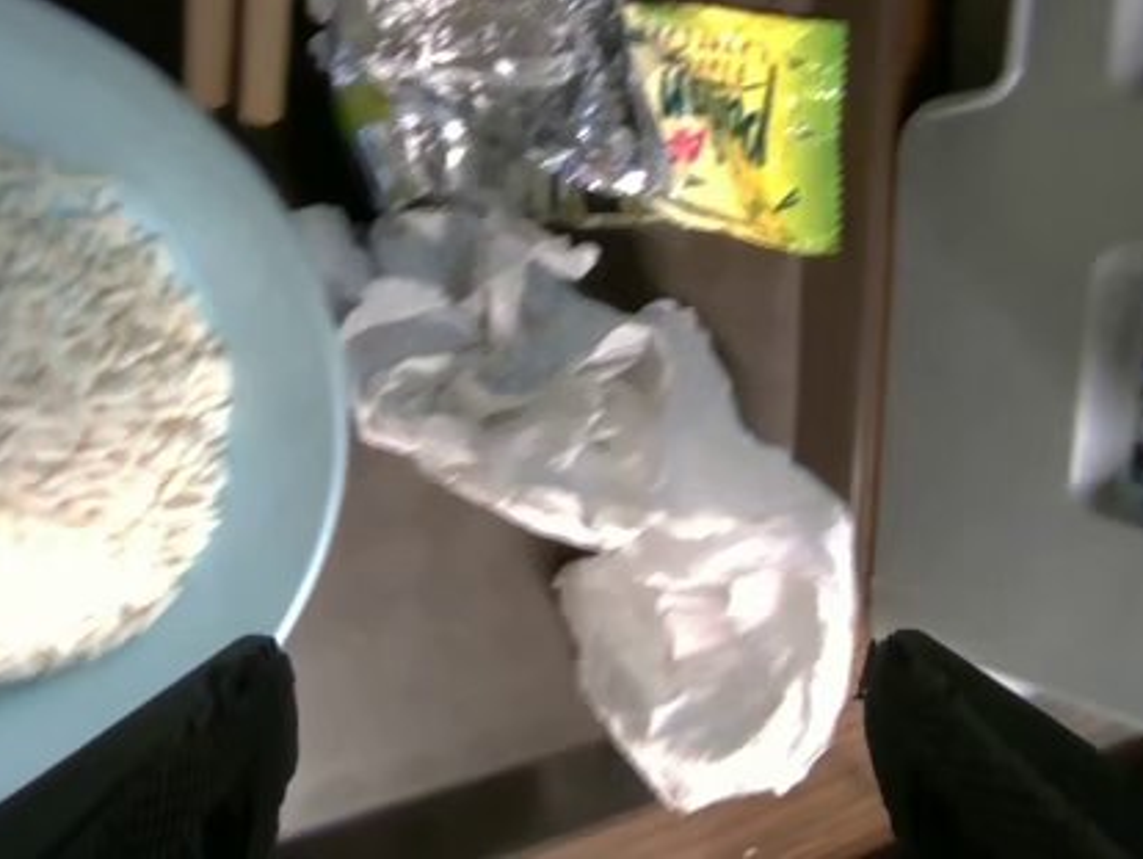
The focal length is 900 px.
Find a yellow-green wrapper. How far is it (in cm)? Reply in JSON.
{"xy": [741, 70], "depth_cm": 21.1}
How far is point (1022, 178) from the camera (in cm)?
21.7
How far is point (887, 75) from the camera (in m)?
0.234
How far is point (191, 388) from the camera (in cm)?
15.5
